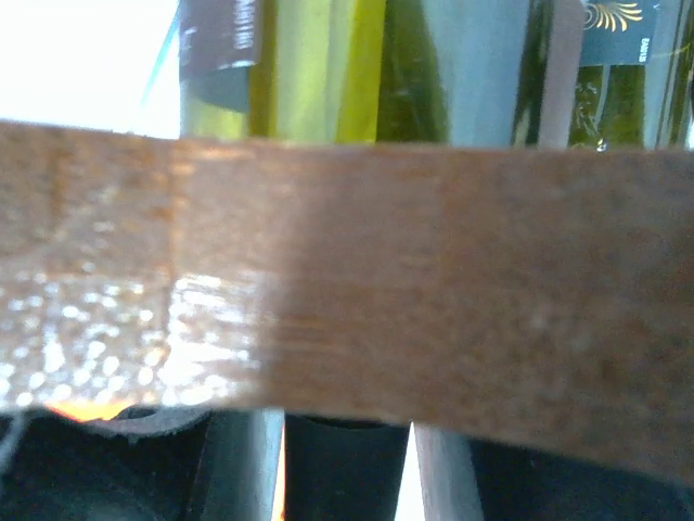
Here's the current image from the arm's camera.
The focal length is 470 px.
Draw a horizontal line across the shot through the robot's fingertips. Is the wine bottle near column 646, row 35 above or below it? In the shot, the wine bottle near column 646, row 35 is above the robot's fingertips.
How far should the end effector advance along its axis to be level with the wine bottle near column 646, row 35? Ignoring sideways offset, the wine bottle near column 646, row 35 is ahead of the fingertips along the gripper's pointing direction by 9.2 cm.
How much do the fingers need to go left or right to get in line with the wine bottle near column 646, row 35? The lateral move that lines the hand up with the wine bottle near column 646, row 35 is 11.1 cm right.
